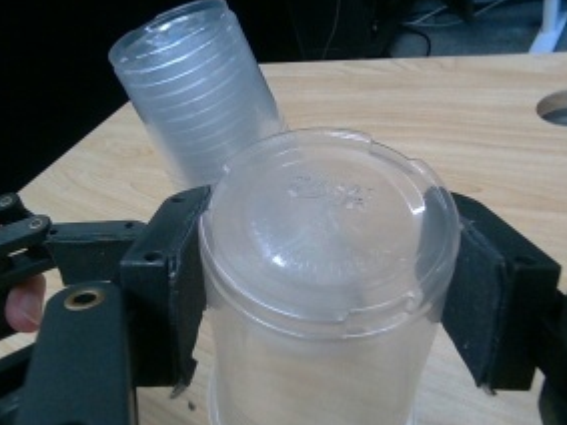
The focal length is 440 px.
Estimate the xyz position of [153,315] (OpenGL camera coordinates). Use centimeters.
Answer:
(-2.2, -1.7, -7.3)

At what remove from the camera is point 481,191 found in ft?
0.988

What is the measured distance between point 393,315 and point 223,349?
37 millimetres

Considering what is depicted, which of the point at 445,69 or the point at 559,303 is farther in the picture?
the point at 445,69

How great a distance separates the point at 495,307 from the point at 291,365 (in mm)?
37

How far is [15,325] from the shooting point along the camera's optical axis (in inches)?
6.38

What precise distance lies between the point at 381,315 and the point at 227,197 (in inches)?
1.49

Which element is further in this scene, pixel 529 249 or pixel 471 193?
pixel 471 193

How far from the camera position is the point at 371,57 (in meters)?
1.680

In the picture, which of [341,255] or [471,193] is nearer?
[341,255]

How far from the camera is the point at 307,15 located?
1.570 m

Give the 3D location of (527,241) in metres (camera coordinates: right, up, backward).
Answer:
(0.043, -0.005, -0.078)

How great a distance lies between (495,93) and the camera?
1.231 feet

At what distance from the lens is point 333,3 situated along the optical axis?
1506 mm

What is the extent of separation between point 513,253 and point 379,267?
2.2 cm

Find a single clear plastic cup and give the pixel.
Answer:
(321, 263)

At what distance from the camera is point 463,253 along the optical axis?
8.4 cm

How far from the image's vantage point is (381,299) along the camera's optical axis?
0.076 metres
